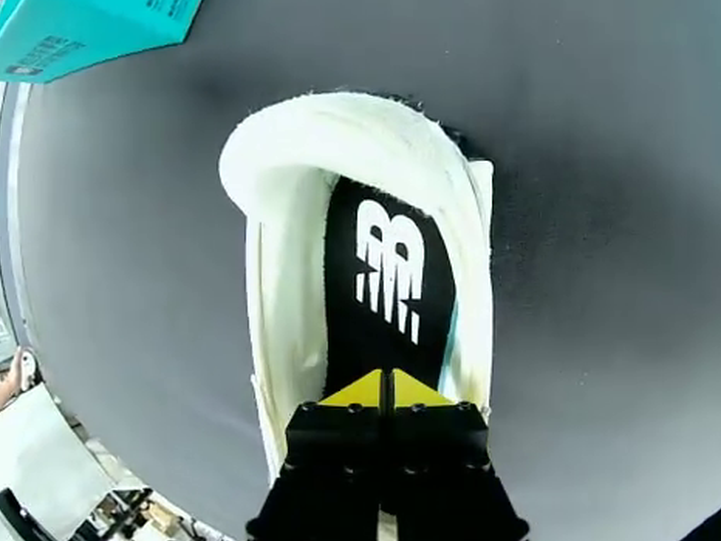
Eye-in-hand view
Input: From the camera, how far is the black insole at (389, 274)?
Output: approx. 0.134 metres
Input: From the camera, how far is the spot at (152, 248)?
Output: approx. 0.220 metres
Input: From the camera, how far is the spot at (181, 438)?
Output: approx. 0.290 metres
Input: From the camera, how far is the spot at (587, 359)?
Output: approx. 0.158 metres
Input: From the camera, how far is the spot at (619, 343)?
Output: approx. 0.150 metres
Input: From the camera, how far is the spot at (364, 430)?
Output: approx. 0.068 metres
